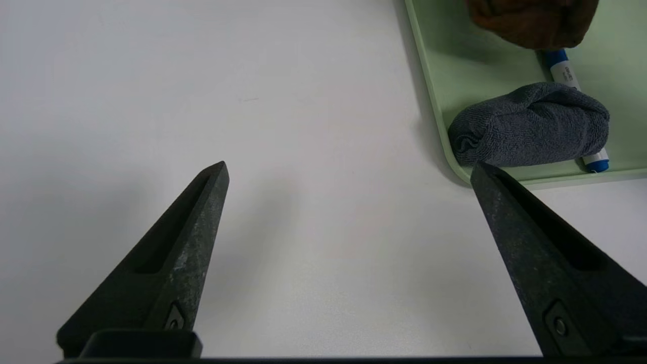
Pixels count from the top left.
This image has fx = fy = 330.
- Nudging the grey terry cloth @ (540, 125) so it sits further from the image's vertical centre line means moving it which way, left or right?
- Right.
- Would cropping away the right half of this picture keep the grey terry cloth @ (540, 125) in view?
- No.
